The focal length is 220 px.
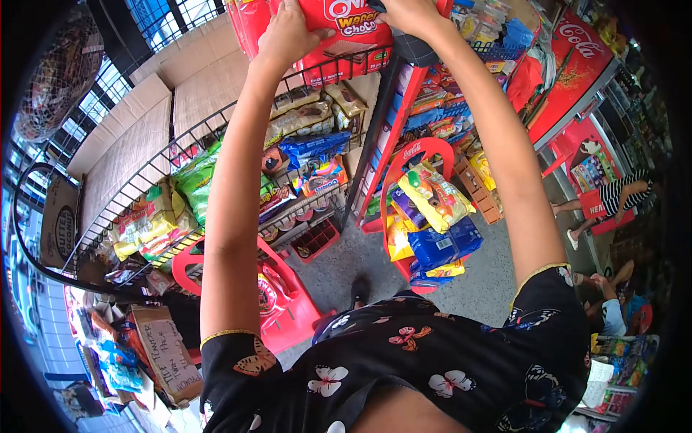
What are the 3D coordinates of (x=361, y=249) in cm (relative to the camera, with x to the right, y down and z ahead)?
(11.5, 21.9, 139.6)

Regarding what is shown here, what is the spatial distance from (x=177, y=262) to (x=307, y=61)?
71.3 cm

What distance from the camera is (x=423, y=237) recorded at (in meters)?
0.660

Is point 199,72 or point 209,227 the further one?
point 199,72

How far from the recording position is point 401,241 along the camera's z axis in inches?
34.76

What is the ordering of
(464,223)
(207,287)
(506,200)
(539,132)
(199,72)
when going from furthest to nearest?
(539,132) > (464,223) > (199,72) > (506,200) > (207,287)

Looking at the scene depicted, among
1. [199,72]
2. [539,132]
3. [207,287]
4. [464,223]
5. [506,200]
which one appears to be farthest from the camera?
[539,132]

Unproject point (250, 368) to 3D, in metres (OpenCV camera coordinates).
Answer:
(-0.083, 0.136, 0.149)

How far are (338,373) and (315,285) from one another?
1.217 meters

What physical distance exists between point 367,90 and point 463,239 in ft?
1.752

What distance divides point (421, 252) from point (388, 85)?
0.484 m

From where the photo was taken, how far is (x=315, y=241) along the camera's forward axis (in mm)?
1328

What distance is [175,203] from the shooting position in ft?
1.429

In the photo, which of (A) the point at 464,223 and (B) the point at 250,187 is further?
(A) the point at 464,223

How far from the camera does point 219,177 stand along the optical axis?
204 mm

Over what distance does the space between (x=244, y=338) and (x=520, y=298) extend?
0.898ft

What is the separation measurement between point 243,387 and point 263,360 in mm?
37

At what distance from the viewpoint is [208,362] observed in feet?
0.453

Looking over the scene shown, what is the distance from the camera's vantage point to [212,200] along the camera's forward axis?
8.19 inches

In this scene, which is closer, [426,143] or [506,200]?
[506,200]

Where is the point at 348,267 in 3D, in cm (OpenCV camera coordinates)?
(3.1, 32.5, 136.0)

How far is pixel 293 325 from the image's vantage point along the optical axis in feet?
2.820

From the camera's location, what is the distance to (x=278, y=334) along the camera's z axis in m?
0.842
